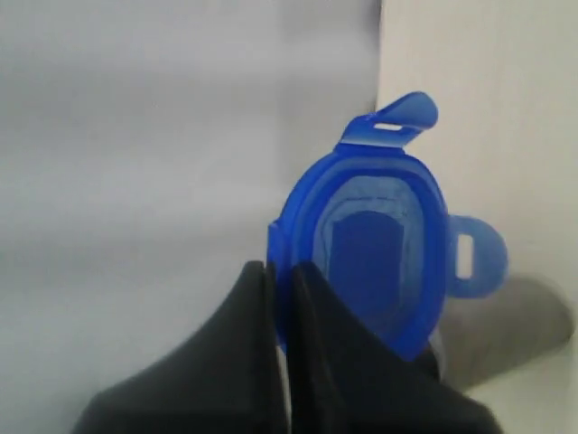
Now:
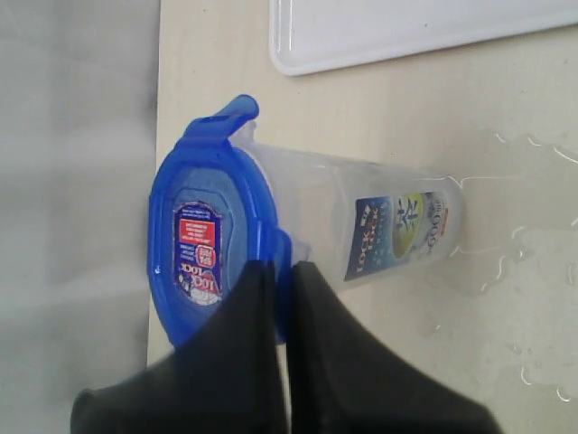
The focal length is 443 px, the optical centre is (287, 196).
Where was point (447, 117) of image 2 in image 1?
out of view
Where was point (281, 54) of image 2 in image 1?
out of view
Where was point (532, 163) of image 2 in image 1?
out of view
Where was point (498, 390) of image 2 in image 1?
out of view
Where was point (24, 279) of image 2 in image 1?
[258, 183]
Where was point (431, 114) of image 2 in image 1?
out of view
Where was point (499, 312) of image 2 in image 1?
out of view
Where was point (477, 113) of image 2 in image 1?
out of view
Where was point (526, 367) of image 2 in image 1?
out of view
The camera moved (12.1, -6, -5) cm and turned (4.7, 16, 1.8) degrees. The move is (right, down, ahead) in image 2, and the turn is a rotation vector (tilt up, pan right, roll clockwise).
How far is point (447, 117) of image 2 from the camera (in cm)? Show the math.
In image 1: out of view, so can't triangulate
Estimated depth ~ 27.5 cm
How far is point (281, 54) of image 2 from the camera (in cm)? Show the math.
In image 1: out of view, so can't triangulate
Estimated depth ~ 37.1 cm
